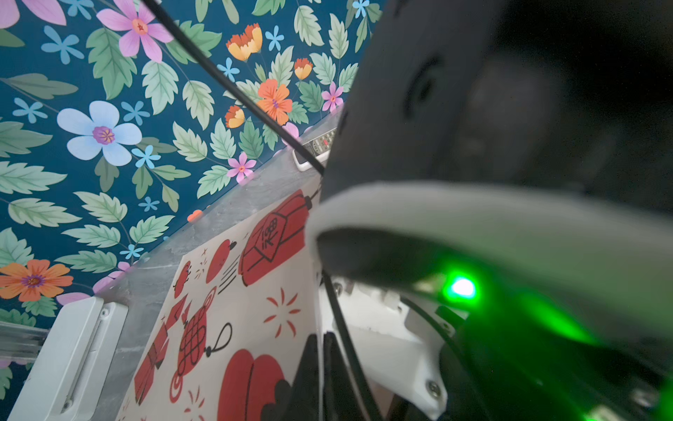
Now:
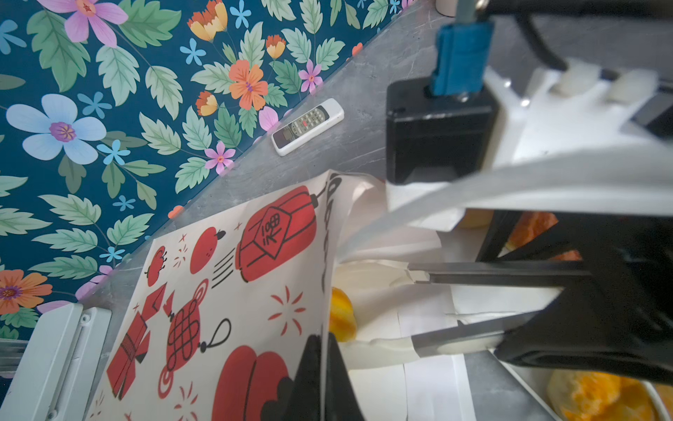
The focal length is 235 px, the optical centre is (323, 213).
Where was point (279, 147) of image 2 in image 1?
[299, 162]
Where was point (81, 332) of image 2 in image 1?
[99, 325]
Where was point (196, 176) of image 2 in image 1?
[217, 183]
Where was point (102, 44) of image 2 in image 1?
[149, 59]
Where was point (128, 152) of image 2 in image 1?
[159, 157]
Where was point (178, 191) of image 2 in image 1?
[199, 196]
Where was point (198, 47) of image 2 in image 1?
[233, 66]
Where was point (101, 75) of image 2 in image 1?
[144, 86]
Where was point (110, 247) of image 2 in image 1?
[131, 245]
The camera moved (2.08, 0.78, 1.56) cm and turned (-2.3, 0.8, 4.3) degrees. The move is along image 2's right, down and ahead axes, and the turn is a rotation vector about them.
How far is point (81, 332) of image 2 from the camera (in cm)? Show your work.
Same point in image 1: (99, 325)
Lens distortion: small, but non-square pixels can throw off triangulation
Estimated depth ≈ 33.4 cm
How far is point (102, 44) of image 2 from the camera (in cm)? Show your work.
Same point in image 1: (149, 59)
Lens distortion: small, but non-square pixels can throw off triangulation
Estimated depth ≈ 29.8 cm
